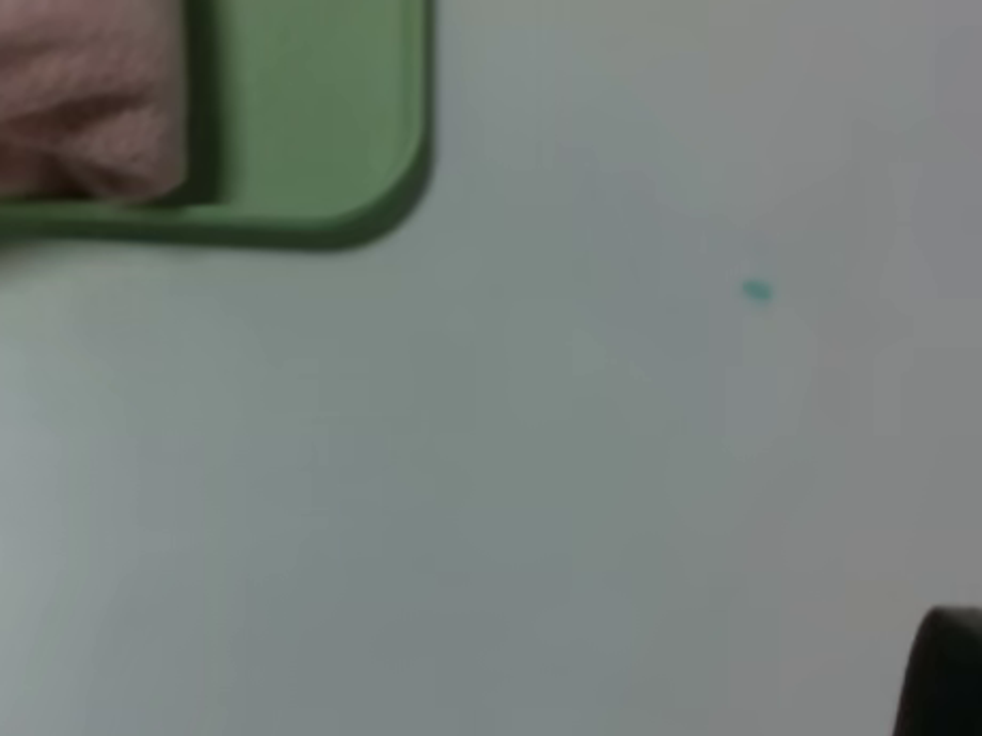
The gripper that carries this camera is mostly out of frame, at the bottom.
Operator: What offset, measured in the gripper's frame, separates the fingertips from the tray near [312, 101] (inches)? A rough figure will do.
Robot: 0 inches to the left, 0 inches up, 11 inches forward
